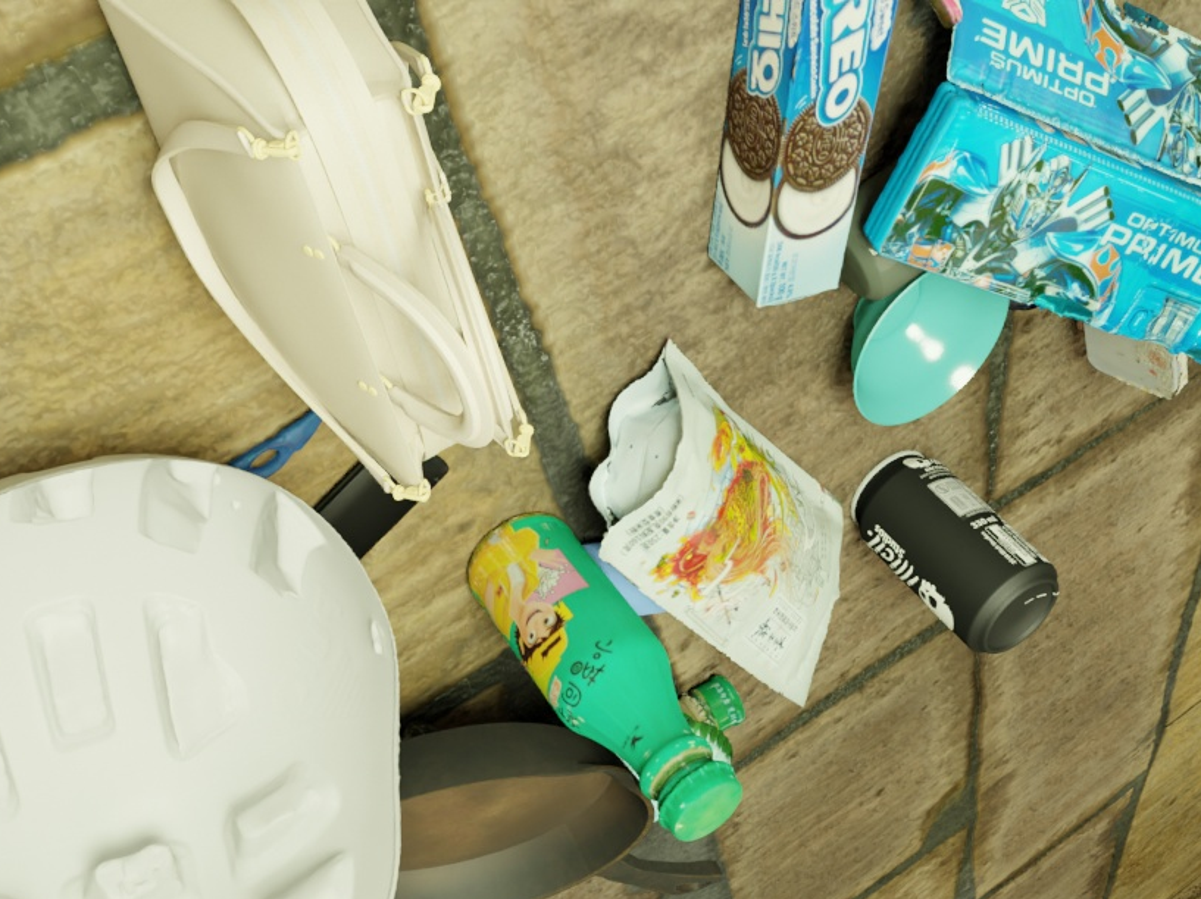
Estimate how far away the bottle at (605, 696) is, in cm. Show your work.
Edges: (483, 537), (740, 800)
Physical span ≈ 20.0 cm
Span in the image = sqrt((740 - 483)^2 + (800 - 537)^2) = 368 px
Focal length ≈ 1350 px
Depth = focal length * physical span / span in the image = 1350 * 20.0 / 368 = 73.4 cm
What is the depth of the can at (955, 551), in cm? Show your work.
Edges: (873, 469), (1034, 631)
Physical span ≈ 16.1 cm
Span in the image = sqrt((1034 - 873)^2 + (631 - 469)^2) = 228 px
Depth = focal length * physical span / span in the image = 1350 * 16.1 / 228 = 95.3 cm
